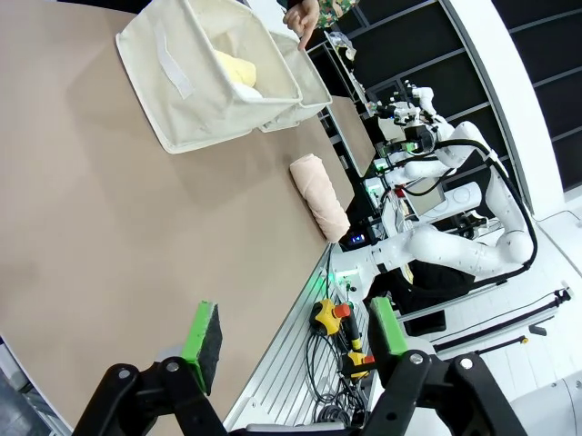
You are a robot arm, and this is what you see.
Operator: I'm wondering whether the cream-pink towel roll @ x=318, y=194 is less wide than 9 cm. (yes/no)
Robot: yes
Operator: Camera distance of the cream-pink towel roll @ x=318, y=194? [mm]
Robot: 756 mm
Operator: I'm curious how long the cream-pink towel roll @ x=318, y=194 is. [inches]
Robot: 8.7 in
